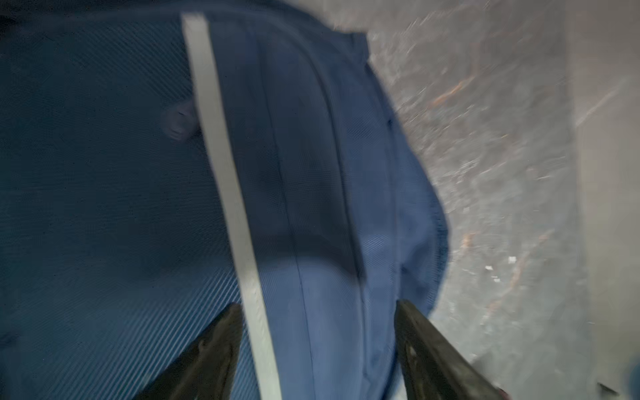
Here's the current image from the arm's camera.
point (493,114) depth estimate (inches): 11.7
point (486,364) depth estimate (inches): 11.7
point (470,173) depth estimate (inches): 11.2
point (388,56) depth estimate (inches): 9.5
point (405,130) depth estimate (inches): 9.8
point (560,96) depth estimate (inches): 13.8
